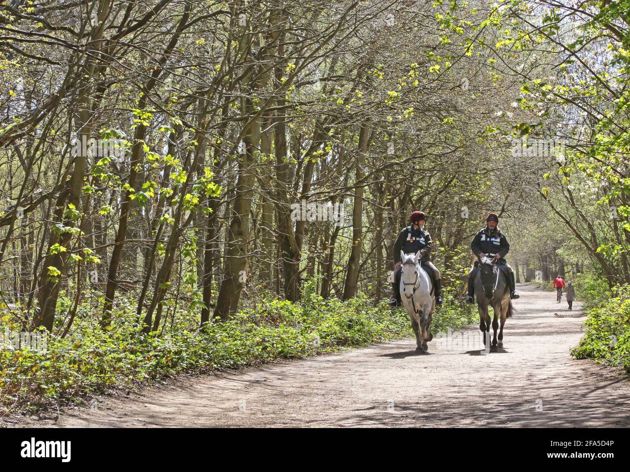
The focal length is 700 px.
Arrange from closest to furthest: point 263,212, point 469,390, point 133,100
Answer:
point 469,390
point 133,100
point 263,212

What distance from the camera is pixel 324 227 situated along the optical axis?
27280 mm

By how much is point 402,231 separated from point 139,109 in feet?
23.2

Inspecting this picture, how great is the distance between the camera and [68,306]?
1481cm

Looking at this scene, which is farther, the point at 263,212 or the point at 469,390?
the point at 263,212

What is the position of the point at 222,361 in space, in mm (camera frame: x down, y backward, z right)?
(2193, -12208, -1611)

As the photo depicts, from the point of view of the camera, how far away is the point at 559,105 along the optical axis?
16216mm

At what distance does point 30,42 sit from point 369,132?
47.6ft

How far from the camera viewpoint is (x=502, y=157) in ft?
81.3

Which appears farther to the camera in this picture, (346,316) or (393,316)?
(393,316)

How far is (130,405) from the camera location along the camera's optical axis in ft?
28.0

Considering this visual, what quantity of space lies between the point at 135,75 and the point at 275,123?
4507 mm

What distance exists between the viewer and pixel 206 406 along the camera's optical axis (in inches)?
350

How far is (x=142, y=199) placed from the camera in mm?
10203

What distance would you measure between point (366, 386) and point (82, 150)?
577cm

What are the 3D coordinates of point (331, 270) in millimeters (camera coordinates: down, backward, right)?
(1279, -26061, 608)

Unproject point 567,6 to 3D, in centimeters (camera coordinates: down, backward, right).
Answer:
(-394, -1199, 432)

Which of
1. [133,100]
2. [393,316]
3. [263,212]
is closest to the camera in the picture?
[133,100]

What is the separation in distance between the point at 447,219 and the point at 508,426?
30.4 m

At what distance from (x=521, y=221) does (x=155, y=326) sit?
93.0 ft

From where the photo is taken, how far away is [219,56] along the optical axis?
14.5 meters

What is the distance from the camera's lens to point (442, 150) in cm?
2311

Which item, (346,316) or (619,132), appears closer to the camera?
(619,132)
